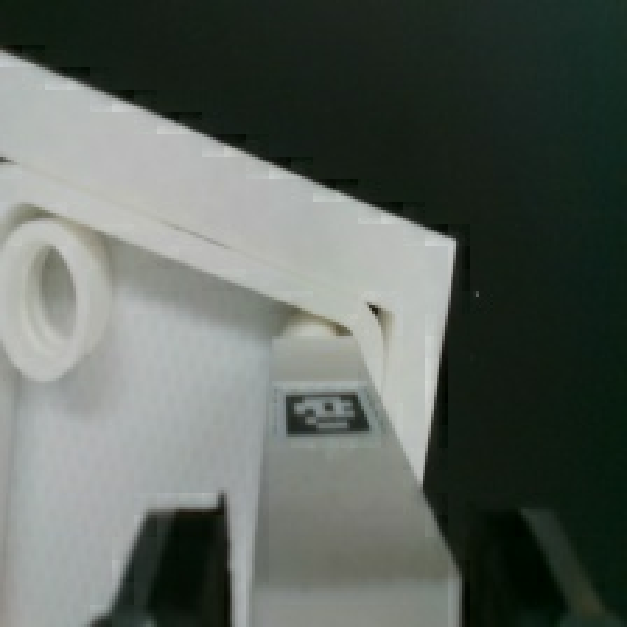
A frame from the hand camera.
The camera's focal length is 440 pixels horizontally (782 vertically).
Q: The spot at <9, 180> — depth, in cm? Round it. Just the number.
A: 16
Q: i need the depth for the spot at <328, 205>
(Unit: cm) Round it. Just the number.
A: 17
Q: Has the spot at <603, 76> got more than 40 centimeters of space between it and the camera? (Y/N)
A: N
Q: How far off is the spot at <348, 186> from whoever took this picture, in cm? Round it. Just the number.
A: 19
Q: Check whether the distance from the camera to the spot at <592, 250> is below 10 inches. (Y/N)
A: Y
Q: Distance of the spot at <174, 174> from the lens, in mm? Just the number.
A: 162
